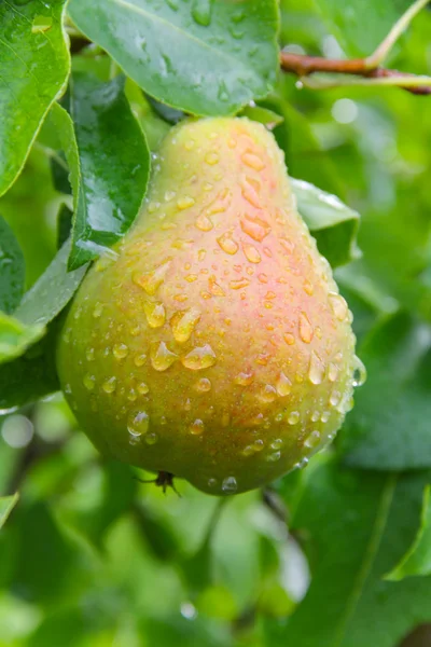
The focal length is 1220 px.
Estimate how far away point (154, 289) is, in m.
0.299
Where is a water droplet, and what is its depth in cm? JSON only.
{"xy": [151, 278], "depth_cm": 30.0}
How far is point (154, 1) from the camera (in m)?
0.338
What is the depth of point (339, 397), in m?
0.317
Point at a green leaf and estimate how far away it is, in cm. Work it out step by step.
Position in the image: (102, 163)
Endpoints: (94, 77), (102, 251)
Apparent span = sqrt((102 - 94)**2 + (251 - 77)**2) = 174 px
Physical span ~ 4.5 cm
Depth = focal length * physical span / apparent span = 1220 * 4.5 / 174 = 31.6 cm
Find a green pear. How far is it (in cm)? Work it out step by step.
Position in the image: (210, 322)
Endpoints: (204, 491), (226, 119)
Apparent span = sqrt((226 - 204)**2 + (491 - 119)**2) = 373 px
Physical span ~ 9.3 cm
Depth = focal length * physical span / apparent span = 1220 * 9.3 / 373 = 30.4 cm
